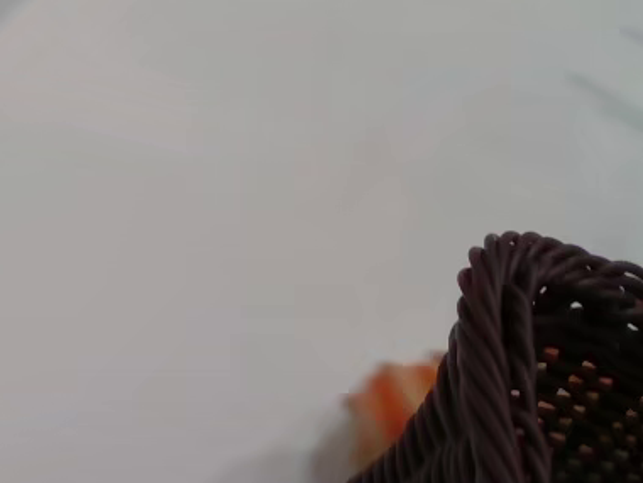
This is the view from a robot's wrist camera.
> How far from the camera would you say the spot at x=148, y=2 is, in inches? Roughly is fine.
roughly 28 inches
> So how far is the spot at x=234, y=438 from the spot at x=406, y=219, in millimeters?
roughly 175 millimeters
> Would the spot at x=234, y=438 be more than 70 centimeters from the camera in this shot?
no
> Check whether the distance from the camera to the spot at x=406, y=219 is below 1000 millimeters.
yes
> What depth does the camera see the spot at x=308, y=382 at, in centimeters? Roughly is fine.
roughly 49 centimeters
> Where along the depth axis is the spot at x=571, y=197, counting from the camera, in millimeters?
roughly 605 millimeters
